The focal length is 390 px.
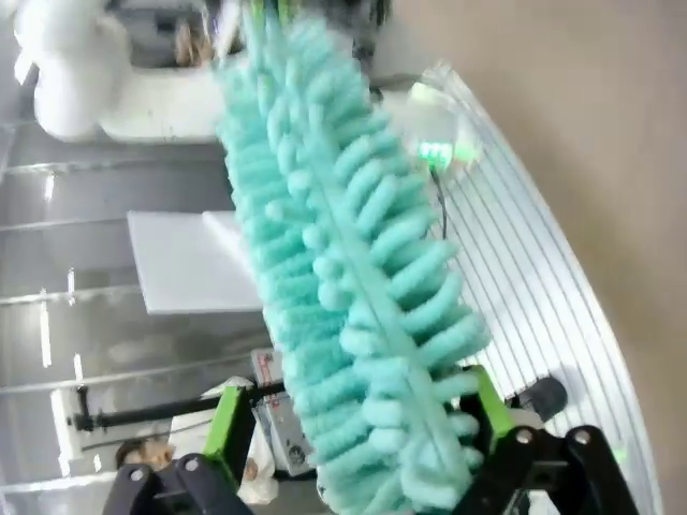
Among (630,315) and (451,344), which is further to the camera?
(630,315)

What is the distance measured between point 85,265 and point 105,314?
1.512 feet

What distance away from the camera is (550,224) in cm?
57.9

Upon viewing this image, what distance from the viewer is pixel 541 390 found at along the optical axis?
0.568m

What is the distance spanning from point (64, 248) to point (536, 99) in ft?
10.532

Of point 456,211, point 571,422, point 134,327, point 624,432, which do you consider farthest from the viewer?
point 134,327

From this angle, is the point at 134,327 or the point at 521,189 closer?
the point at 521,189

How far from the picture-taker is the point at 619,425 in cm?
47.4

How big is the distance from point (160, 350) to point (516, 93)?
2.665m

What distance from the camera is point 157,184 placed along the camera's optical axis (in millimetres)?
3180

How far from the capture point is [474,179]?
0.703 metres

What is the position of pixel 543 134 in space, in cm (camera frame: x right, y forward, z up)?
(25.7, 43.4, 16.9)

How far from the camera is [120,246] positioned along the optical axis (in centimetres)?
273.8

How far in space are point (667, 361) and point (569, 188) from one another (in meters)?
0.241

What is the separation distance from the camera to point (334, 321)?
0.432 ft

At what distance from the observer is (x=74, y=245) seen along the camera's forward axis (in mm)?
2544

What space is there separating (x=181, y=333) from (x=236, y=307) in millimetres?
2213

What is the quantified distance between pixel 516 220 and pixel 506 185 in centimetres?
6.8

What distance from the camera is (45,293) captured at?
226.6 cm

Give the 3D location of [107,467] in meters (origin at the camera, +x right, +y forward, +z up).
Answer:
(-1.503, 1.891, -1.286)

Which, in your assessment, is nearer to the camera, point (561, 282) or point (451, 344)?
point (451, 344)

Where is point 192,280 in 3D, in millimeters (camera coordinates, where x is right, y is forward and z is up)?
(-298, 720, -30)

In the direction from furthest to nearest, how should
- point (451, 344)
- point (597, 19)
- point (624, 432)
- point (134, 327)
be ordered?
point (134, 327) > point (624, 432) > point (597, 19) > point (451, 344)
